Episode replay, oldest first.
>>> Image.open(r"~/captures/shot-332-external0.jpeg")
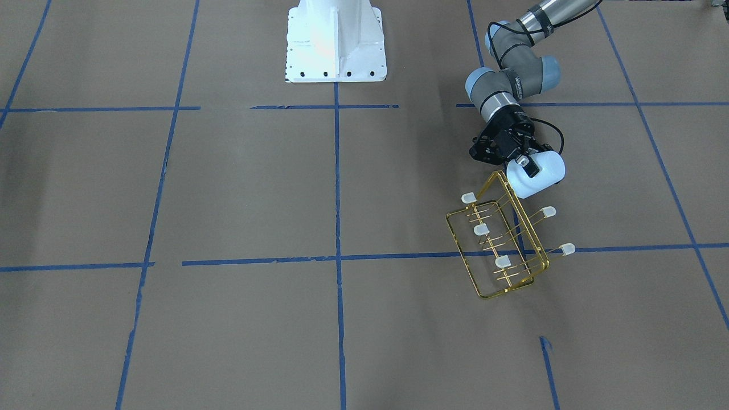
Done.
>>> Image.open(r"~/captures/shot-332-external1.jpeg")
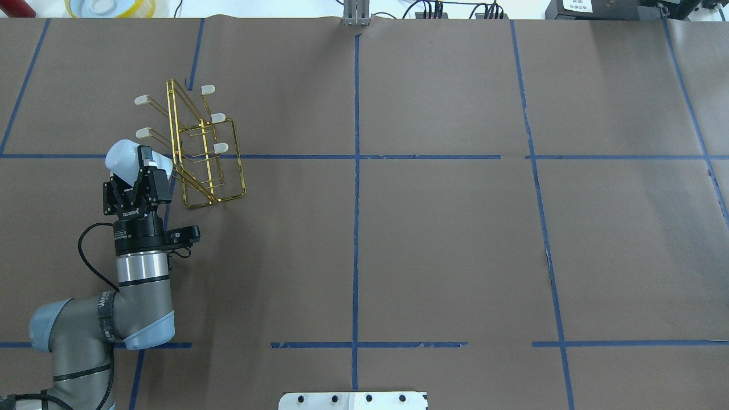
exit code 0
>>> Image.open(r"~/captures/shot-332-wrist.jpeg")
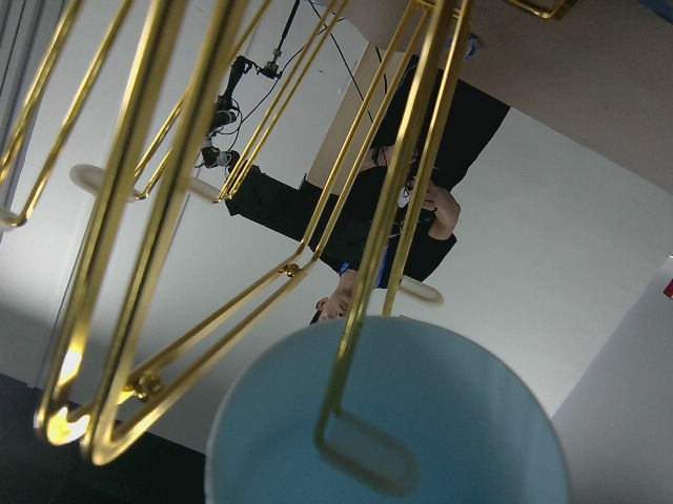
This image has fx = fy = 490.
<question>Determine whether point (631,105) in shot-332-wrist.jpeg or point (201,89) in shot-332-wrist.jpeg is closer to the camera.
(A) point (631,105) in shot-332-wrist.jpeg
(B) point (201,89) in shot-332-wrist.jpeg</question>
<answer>(B) point (201,89) in shot-332-wrist.jpeg</answer>
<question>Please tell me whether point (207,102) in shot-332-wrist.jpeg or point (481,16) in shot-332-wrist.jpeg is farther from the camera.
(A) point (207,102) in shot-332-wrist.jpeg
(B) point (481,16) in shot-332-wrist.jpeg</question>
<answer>(B) point (481,16) in shot-332-wrist.jpeg</answer>
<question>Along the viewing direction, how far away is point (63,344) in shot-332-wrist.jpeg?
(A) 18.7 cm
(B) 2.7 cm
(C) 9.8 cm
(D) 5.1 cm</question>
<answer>(C) 9.8 cm</answer>
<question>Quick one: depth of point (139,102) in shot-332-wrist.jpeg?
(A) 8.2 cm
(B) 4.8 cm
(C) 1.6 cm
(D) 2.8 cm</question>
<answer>(A) 8.2 cm</answer>
